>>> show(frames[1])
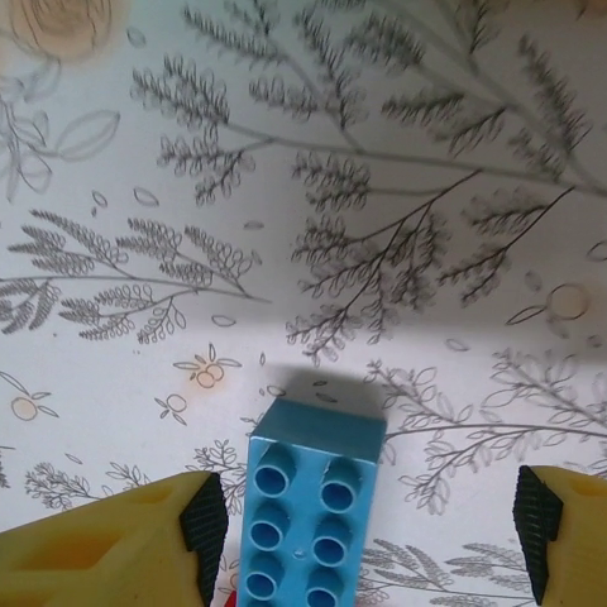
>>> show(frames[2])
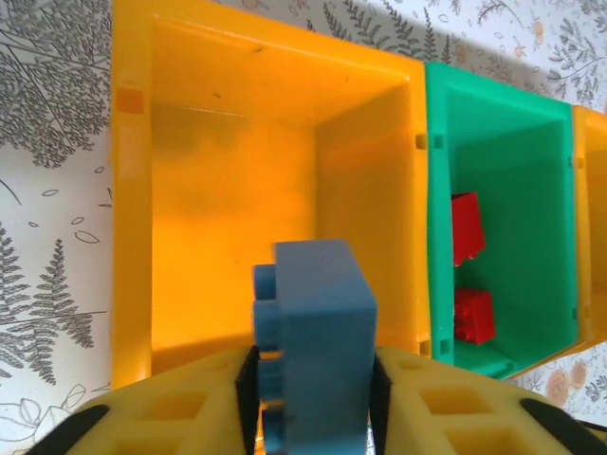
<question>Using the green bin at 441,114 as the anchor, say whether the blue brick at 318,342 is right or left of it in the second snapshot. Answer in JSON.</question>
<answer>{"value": "left"}</answer>
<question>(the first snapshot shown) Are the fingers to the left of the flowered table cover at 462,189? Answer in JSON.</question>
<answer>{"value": true}</answer>
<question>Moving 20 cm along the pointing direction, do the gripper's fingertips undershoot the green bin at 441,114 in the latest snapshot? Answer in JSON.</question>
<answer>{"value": false}</answer>
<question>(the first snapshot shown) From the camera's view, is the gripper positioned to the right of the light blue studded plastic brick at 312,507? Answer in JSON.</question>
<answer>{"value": true}</answer>
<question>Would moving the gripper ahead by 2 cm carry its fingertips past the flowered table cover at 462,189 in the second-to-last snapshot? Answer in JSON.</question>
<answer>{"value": false}</answer>
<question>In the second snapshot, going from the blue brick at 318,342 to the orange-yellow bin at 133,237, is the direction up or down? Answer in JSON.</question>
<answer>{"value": "up"}</answer>
